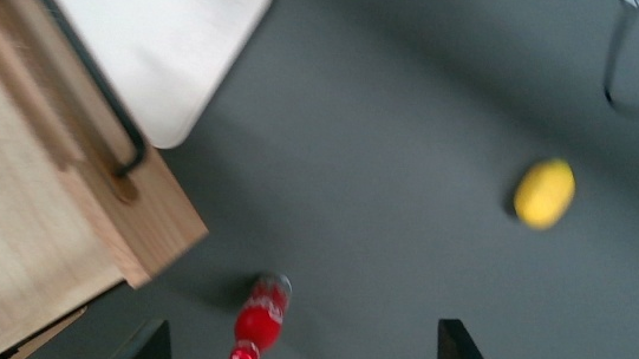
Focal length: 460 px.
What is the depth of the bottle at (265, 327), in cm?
52.9
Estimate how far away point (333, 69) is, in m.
0.585
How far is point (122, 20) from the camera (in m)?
0.582
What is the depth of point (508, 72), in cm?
57.9
